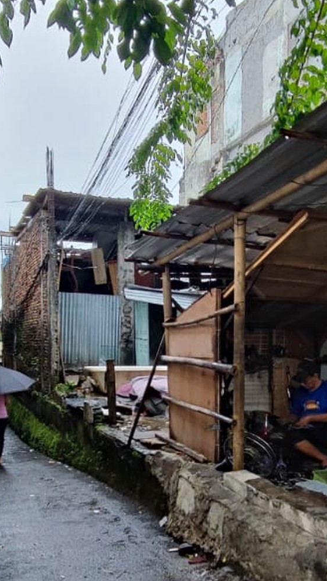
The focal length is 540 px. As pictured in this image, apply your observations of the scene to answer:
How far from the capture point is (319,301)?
665 centimetres

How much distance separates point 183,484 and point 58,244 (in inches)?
425

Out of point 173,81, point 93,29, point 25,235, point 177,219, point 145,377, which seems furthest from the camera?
point 25,235

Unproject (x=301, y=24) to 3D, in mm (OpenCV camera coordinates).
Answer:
(1219, -2301, 5012)

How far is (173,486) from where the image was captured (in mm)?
5491

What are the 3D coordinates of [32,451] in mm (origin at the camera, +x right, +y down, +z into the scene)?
(-3047, 3752, 12420)

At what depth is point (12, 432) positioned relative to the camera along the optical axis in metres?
15.9

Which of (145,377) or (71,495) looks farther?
(145,377)

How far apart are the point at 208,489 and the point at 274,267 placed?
2310 mm

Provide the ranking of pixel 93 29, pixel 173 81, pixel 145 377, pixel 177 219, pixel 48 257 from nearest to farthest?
pixel 93 29, pixel 177 219, pixel 173 81, pixel 145 377, pixel 48 257

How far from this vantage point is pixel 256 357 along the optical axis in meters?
7.41

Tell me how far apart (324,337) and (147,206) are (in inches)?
150

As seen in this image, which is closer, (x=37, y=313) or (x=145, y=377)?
(x=145, y=377)

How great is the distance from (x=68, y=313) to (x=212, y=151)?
1073cm

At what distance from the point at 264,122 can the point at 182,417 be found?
44.1 ft

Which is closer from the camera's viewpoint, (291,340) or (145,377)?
(291,340)

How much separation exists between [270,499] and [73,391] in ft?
29.0

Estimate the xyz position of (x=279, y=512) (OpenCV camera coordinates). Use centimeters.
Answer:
(85, 164, 379)

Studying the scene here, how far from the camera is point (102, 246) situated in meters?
17.3

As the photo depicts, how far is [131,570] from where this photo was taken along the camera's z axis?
428cm

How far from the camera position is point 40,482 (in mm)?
8365

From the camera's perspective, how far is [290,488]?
4980 mm

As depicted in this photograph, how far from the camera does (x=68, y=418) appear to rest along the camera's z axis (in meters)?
10.8
